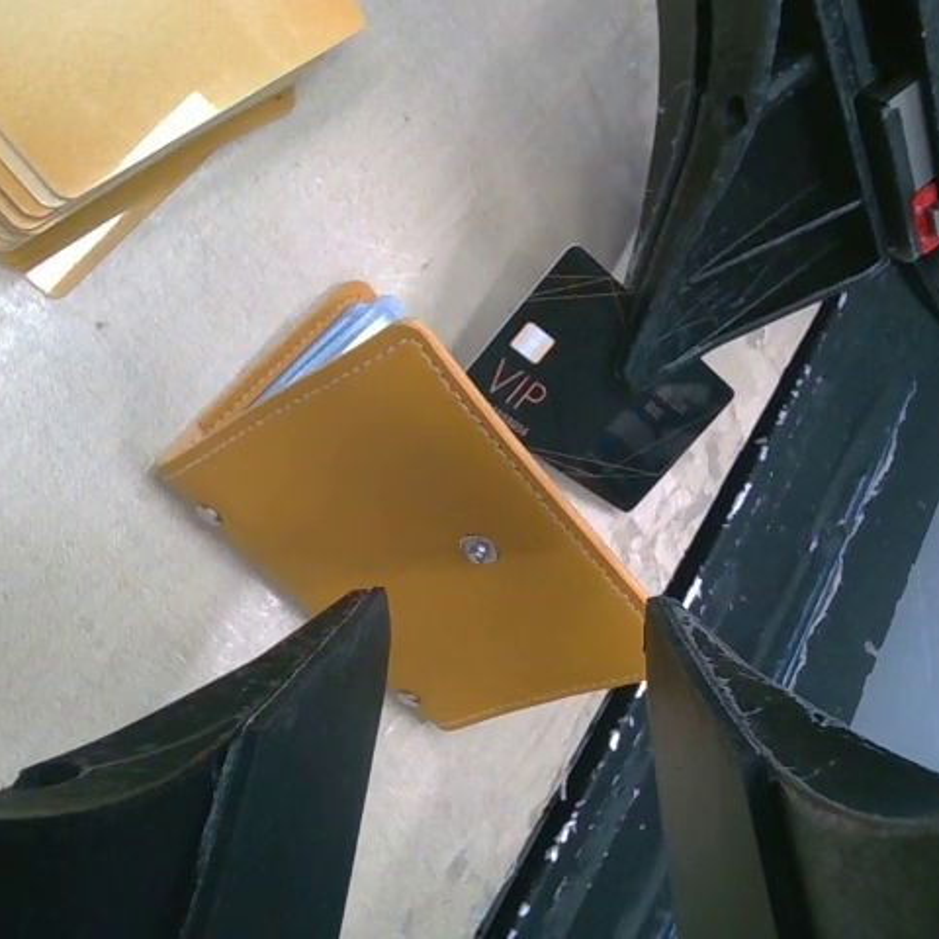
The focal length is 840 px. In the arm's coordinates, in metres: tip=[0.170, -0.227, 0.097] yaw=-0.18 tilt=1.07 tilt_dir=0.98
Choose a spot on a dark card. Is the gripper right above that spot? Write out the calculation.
Dark card: at (611, 431)
Spot straight below the gripper: (321, 594)
Error right in the picture ~ 0.078 m
Error up in the picture ~ 0.047 m
Picture right, in the arm's axes = (cos(yaw), sin(yaw)) = (cos(-0.18), sin(-0.18)) = (0.984, -0.179)
Picture up, in the arm's axes = (-sin(yaw), cos(yaw)) = (0.179, 0.984)
Move = error right * picture right + error up * picture up = 0.078 * (0.984, -0.179) + 0.047 * (0.179, 0.984) = (0.085, 0.032) m
Target = tip + move = (0.170, -0.227) + (0.085, 0.032) = (0.255, -0.195) m
Distance to move = sqrt(0.085**2 + 0.032**2) = 0.091 m
Lined up (within 0.02 m)? 0.091 >= 0.02, so no
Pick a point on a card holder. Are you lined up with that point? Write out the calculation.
Card holder: at (364, 478)
Spot straight below the gripper: (321, 594)
Error right in the picture ~ -0.010 m, after correcting for the viewing angle (in raw pixels, the point is right of the landing spot)
Error up in the picture ~ 0.027 m
Picture right, in the arm's axes = (cos(yaw), sin(yaw)) = (cos(-0.18), sin(-0.18)) = (0.984, -0.179)
Picture up, in the arm's axes = (-sin(yaw), cos(yaw)) = (0.179, 0.984)
Move = error right * picture right + error up * picture up = -0.010 * (0.984, -0.179) + 0.027 * (0.179, 0.984) = (-0.005, 0.028) m
Target = tip + move = (0.170, -0.227) + (-0.005, 0.028) = (0.165, -0.199) m
Distance to move = sqrt((-0.005)**2 + 0.028**2) = 0.028 m
Lined up (within 0.02 m)? 0.028 >= 0.02, so no
